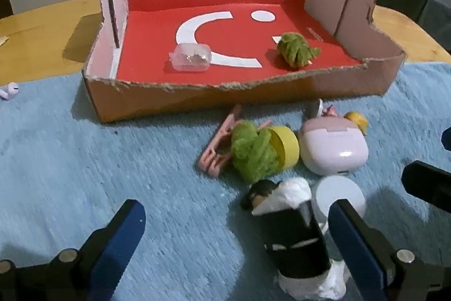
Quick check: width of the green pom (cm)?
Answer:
about 3.9 cm
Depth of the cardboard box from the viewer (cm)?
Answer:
about 17.5 cm
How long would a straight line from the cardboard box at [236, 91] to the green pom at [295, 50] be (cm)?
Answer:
about 9.4 cm
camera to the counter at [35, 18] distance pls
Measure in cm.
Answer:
about 32.6 cm
